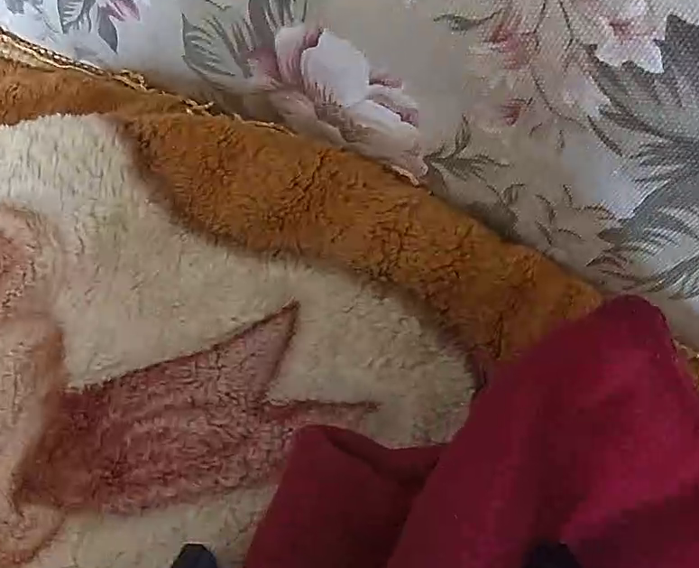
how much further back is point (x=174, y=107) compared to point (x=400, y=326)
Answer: 3.9 cm.
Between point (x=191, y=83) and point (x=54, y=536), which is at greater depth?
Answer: Point (x=191, y=83).
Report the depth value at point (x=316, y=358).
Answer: 14.3 cm.
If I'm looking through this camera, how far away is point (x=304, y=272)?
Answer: 15.5 cm.
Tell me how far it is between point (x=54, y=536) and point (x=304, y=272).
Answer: 9.8 cm.
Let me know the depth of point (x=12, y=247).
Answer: 15.2 cm.
